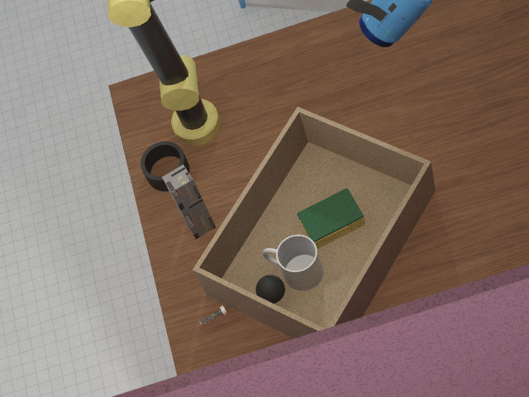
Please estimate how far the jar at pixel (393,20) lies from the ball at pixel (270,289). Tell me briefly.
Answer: Best guess: 1.8 ft.
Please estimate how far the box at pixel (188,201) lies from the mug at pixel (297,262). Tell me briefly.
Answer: Best guess: 0.8 ft.
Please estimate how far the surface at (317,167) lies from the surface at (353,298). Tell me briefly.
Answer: Best guess: 1.2 ft.
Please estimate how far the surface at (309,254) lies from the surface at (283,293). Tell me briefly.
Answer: Best guess: 0.3 ft.
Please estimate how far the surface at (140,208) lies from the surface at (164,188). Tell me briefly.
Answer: Best guess: 0.2 ft.
